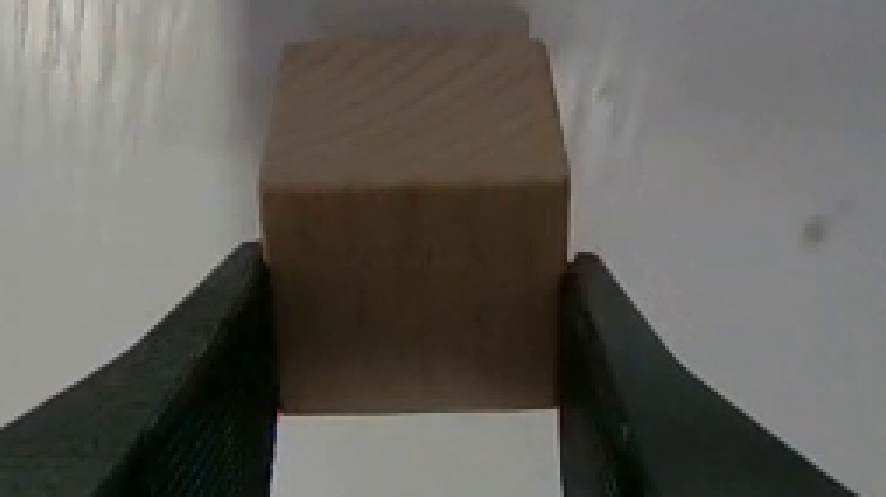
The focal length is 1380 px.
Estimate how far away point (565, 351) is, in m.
0.136
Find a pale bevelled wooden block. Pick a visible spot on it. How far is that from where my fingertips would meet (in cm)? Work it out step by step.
Where the fingertips would meet: at (420, 273), depth ≈ 14.9 cm
Pale bevelled wooden block: at (414, 162), depth ≈ 13.3 cm
Forward = object depth − fingertip depth = 13.3 − 14.9 = -1.6 cm
Right of the fingertips ≈ 0.0 cm
Down from the fingertips ≈ -1.3 cm
Distance = √(forward² + right² + down²) = √((-1.6)² + 0.0² + (-1.3)²) = 2.1 cm
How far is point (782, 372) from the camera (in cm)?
18.9
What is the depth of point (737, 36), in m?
0.163
